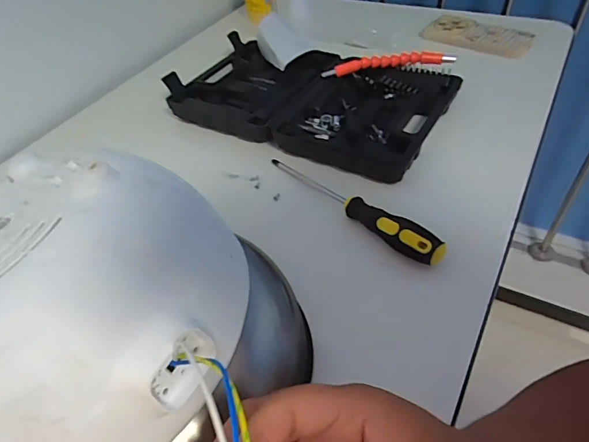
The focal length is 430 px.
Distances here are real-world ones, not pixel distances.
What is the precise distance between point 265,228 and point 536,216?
3.213 ft

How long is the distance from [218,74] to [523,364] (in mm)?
1115

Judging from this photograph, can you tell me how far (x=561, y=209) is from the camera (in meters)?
1.139

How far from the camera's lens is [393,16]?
87.8cm

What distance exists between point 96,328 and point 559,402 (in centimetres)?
28.8

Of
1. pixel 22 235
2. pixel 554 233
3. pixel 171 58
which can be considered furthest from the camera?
pixel 554 233

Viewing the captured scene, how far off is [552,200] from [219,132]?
36.52 inches

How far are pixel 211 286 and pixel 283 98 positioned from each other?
0.399m

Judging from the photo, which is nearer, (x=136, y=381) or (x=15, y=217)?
(x=136, y=381)

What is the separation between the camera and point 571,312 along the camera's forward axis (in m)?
1.208

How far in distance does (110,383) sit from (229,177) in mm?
324

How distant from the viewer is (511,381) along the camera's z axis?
1.213m

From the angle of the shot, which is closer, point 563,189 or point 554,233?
point 563,189

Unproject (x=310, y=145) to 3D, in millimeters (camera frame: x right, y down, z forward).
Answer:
(18, -87, 495)

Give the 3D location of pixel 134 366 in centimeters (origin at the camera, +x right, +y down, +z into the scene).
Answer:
(-7.9, 7.1, 20.9)

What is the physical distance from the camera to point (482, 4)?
40.05 inches

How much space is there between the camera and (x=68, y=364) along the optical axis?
7.77 inches

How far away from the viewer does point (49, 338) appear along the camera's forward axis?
195mm

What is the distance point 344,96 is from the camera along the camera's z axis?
0.583 m

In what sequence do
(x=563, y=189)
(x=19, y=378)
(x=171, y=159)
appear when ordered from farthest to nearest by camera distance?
(x=563, y=189)
(x=171, y=159)
(x=19, y=378)

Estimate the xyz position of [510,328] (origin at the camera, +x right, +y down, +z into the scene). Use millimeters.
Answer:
(604, 302, 1238)

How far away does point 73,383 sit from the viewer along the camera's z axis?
7.81 inches

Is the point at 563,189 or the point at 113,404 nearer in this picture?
the point at 113,404
